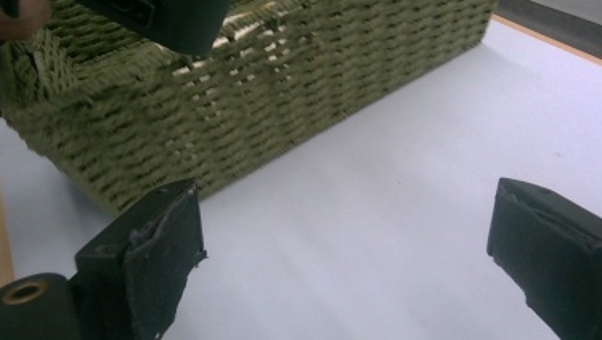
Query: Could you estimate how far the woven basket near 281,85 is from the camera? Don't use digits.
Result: Twenty-four centimetres.
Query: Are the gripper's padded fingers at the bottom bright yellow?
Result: No, they are dark, nearly black.
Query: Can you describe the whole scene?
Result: A green-brown woven basket sits on a plain white surface, seen at an angle from close up. Two dark gripper fingers with rough edges reach in from the lower left and right. Another dark object pokes in at the top left, over the basket's rim.
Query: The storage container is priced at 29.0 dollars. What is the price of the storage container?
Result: 29.0 dollars
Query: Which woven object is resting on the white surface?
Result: Basket
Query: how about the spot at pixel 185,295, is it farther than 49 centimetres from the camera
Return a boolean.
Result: False
